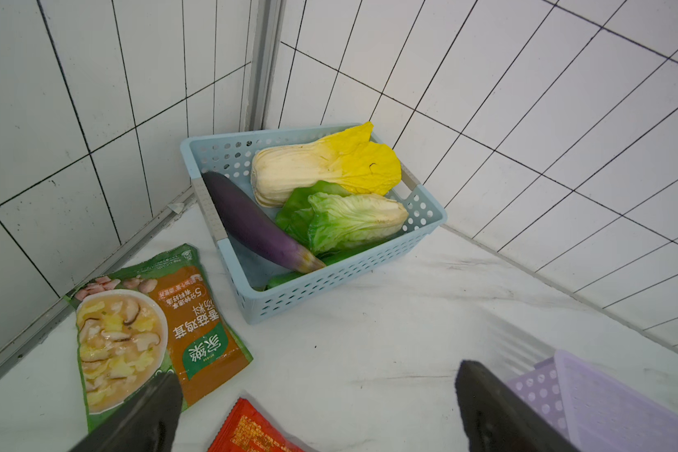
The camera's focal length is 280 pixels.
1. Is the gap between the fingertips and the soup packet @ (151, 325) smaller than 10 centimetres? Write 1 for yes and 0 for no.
0
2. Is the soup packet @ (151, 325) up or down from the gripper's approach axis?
down
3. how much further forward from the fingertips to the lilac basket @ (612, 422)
approx. 11.5 centimetres
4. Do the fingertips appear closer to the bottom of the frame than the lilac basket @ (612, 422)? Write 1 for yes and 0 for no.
0
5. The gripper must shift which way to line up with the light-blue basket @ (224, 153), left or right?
left
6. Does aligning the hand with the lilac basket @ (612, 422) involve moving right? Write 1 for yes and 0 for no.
1
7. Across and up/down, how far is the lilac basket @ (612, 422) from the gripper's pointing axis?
right: 34.2 centimetres, down: 23.2 centimetres
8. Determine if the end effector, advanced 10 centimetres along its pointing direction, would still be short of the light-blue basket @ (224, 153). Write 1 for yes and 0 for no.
1
